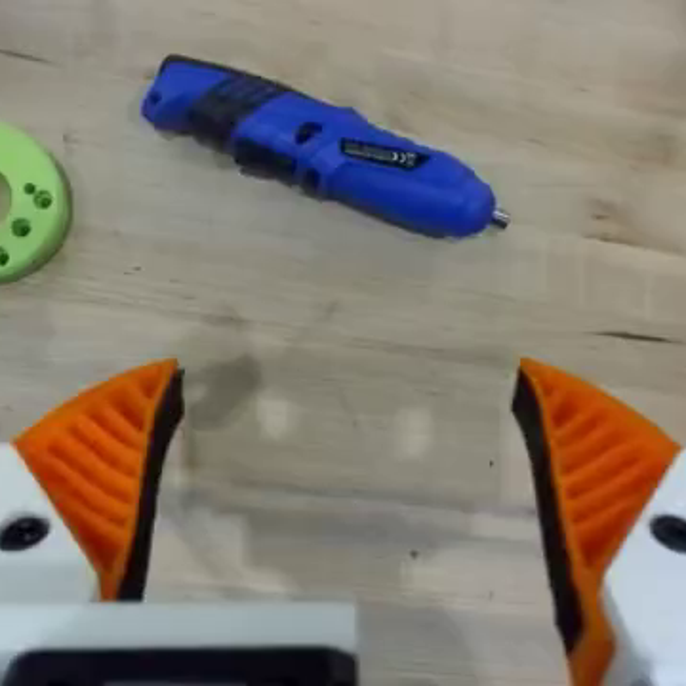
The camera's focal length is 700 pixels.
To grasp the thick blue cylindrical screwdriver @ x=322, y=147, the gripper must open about 50 millimetres.
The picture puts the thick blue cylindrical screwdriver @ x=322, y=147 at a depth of 371 millimetres.
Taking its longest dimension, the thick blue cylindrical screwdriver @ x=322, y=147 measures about 220 millimetres.
